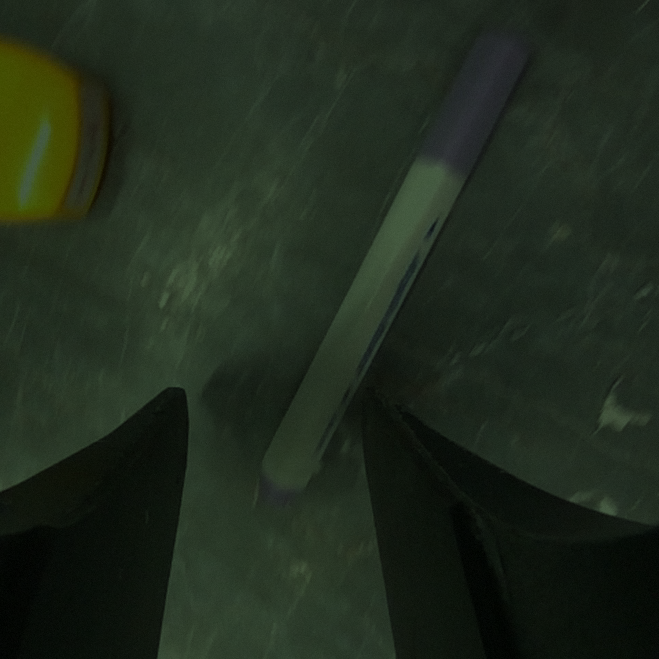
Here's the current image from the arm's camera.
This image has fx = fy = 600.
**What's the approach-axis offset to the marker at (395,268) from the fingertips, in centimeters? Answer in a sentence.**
Along the gripper's pointing direction, the marker at (395,268) lies ahead of the fingertips by 2.2 centimeters.

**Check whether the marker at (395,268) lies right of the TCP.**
yes

